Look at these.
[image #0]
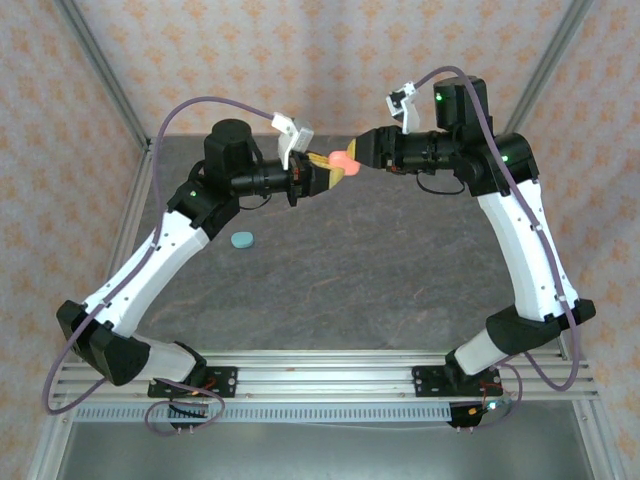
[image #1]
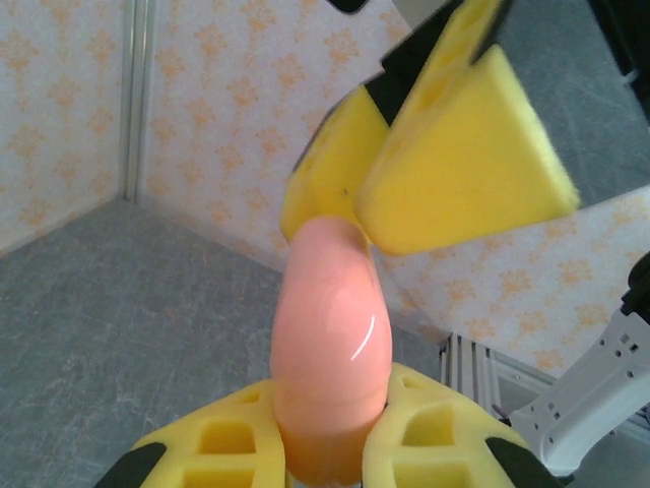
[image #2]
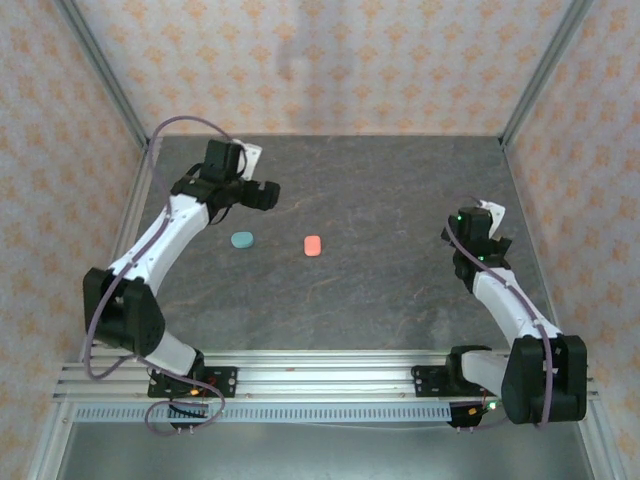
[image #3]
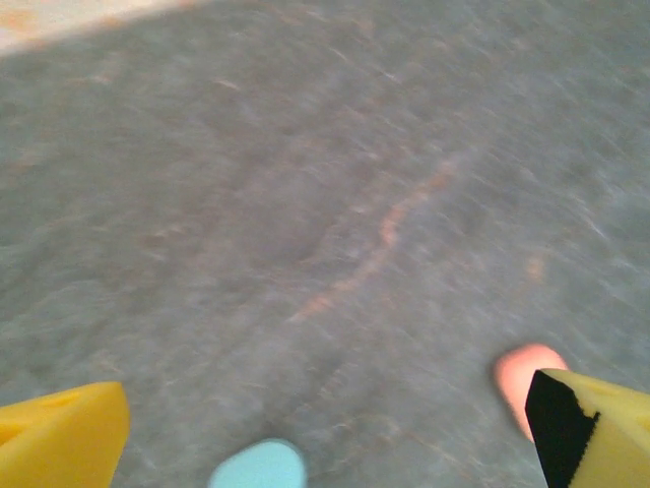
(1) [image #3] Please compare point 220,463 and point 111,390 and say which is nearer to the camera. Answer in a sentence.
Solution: The closer one is point 111,390.
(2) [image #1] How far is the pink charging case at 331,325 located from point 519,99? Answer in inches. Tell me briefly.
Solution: About 2.0 inches.
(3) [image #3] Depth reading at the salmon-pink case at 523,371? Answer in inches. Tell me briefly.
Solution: 10.4 inches or so.
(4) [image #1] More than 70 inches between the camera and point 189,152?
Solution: no
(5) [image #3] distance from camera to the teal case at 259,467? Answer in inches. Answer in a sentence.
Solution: I'd say 9.5 inches.
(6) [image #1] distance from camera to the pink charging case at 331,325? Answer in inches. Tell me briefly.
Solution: Maybe 2.5 inches.
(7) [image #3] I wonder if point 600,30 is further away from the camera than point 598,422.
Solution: yes
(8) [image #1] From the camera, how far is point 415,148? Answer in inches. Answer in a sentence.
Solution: It's 2.9 inches away.
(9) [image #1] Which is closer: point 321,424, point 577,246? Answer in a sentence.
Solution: That's point 321,424.
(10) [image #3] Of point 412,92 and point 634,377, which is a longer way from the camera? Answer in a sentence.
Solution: Point 412,92 is further.
